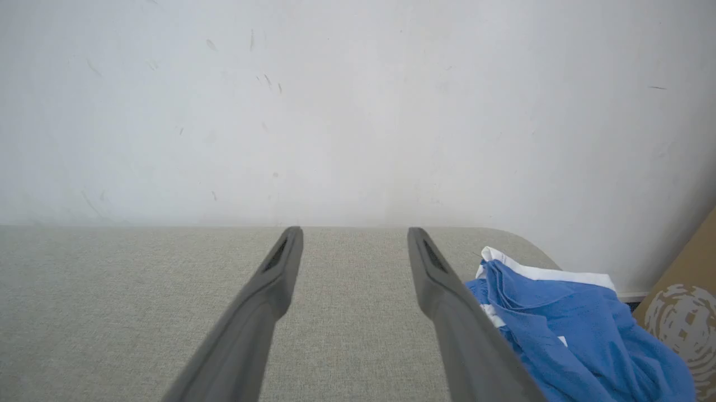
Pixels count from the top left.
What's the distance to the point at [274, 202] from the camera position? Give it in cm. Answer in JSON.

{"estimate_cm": 53.6}

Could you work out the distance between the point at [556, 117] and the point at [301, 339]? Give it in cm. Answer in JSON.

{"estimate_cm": 51.9}

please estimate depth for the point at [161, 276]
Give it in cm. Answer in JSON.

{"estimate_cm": 32.1}

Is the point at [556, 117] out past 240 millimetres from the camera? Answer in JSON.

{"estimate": true}

